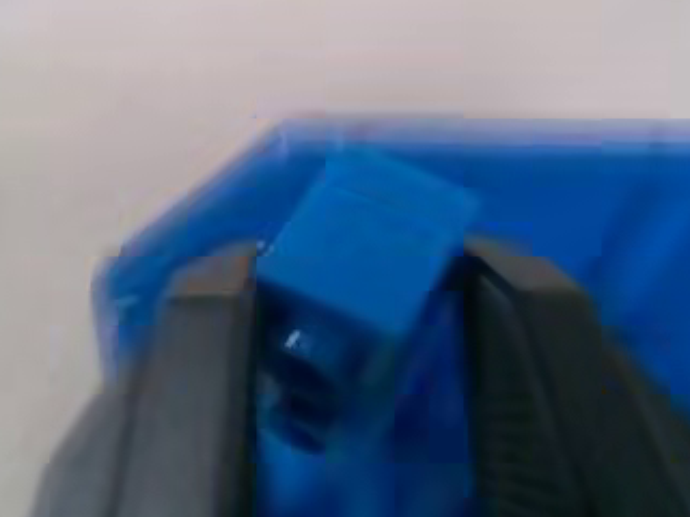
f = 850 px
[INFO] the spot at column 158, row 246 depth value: 19.2 centimeters
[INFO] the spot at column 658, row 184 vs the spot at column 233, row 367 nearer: the spot at column 233, row 367
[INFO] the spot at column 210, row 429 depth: 6.3 centimeters
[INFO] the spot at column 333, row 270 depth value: 8.9 centimeters
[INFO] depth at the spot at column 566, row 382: 6.9 centimeters
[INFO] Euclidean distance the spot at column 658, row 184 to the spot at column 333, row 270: 17.6 centimeters
